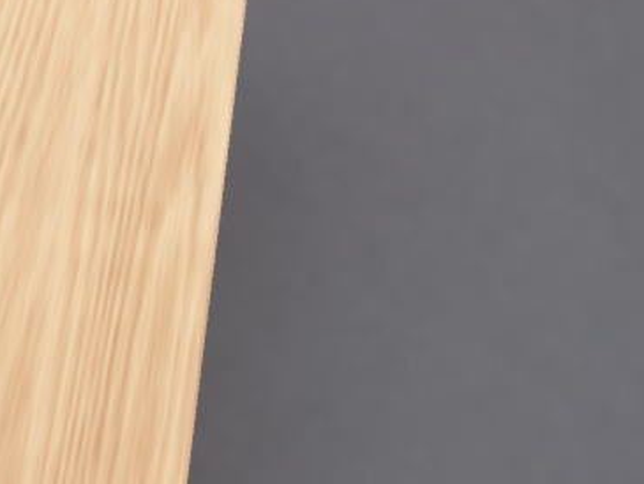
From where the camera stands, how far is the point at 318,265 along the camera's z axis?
1.600 m

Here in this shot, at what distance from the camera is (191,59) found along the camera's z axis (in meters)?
0.782

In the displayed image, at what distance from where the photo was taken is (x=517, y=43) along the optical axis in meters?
1.956

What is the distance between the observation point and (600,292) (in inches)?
66.55

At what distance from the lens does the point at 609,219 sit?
1.775m

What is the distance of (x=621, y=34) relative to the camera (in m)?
2.028
